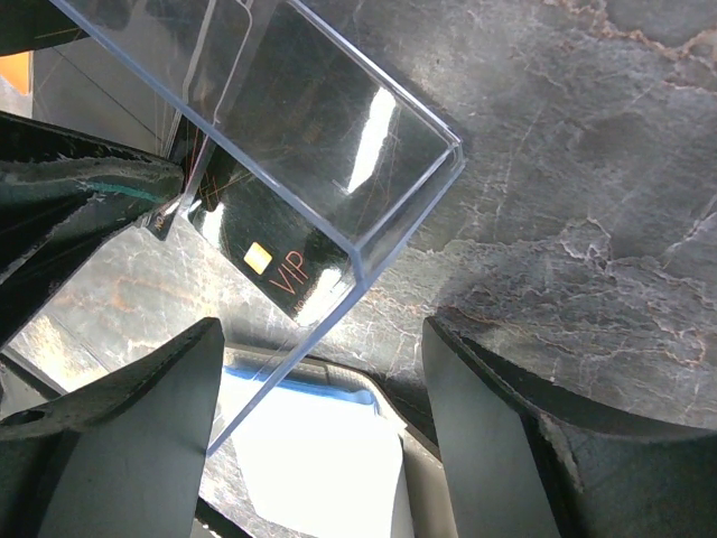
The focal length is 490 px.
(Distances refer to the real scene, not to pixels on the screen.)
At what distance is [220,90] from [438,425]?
0.117 meters

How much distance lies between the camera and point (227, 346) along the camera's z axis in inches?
8.32

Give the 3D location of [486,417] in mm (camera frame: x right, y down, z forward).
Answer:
(24, 28, 92)

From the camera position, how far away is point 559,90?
10.7 centimetres

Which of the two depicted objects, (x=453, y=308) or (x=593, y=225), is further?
(x=453, y=308)

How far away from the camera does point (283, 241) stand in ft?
0.527

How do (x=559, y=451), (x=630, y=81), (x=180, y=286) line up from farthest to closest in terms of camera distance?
(x=180, y=286)
(x=630, y=81)
(x=559, y=451)

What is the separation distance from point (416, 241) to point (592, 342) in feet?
0.177

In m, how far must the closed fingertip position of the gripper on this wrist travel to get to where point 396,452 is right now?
0.050

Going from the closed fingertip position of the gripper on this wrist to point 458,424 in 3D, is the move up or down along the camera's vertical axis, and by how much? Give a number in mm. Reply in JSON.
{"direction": "down", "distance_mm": 18}

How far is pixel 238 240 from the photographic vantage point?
0.558 ft

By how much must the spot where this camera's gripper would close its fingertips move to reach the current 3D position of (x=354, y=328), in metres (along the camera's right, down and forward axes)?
(0.009, 0.003, 0.021)

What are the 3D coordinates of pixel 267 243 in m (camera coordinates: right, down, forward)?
(-0.031, -0.009, 0.164)

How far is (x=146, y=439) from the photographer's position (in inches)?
3.27

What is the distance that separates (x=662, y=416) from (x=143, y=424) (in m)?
0.130

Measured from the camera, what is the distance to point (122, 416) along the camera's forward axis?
0.241 ft

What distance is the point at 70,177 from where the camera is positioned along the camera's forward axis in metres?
0.092

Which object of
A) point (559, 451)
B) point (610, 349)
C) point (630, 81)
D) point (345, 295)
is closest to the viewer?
point (559, 451)

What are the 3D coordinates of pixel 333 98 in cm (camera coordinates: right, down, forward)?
(-0.7, -4.7, 13.3)

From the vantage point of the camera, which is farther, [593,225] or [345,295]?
[345,295]

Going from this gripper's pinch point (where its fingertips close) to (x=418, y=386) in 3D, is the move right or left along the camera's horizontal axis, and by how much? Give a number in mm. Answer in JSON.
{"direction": "right", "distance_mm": 32}

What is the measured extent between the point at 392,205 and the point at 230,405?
4.77 inches

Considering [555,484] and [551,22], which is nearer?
[555,484]

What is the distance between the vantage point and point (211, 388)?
0.128m

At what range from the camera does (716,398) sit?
0.410 ft

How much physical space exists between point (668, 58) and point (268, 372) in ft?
0.536

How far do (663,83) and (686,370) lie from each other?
0.070 m
